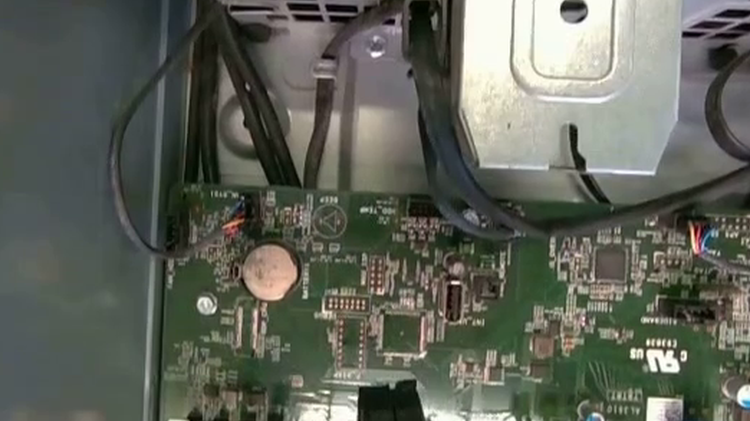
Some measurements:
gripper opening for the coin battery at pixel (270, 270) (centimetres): 2.2
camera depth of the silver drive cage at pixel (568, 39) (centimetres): 12.4
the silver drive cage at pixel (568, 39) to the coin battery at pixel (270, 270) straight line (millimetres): 127
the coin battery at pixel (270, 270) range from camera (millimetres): 203
